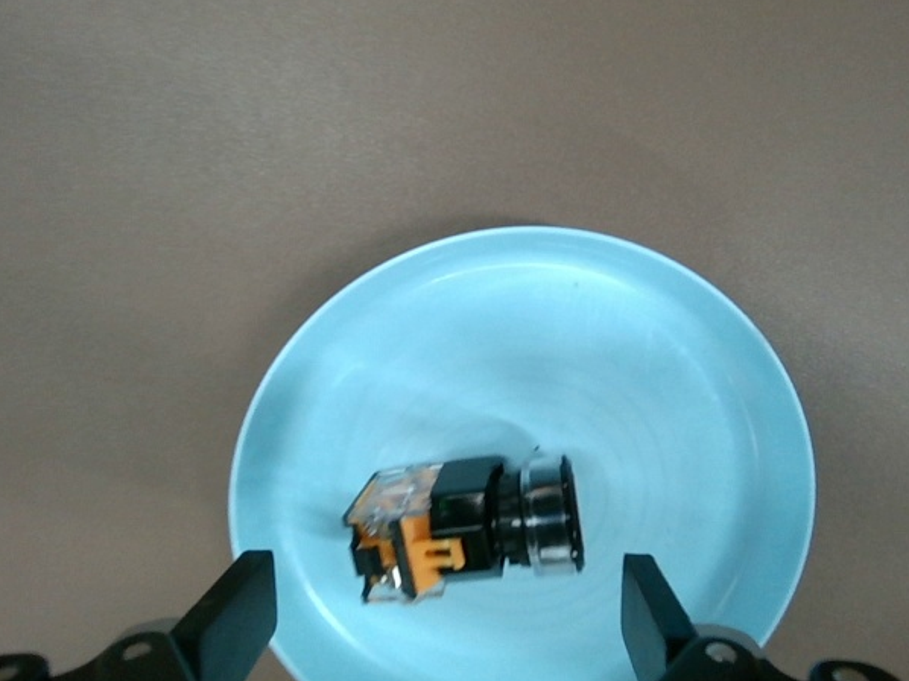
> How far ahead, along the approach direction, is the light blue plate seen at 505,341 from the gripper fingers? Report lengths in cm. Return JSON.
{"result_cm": 3.3}
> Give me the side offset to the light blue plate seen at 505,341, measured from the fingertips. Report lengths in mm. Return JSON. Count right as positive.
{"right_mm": 17}
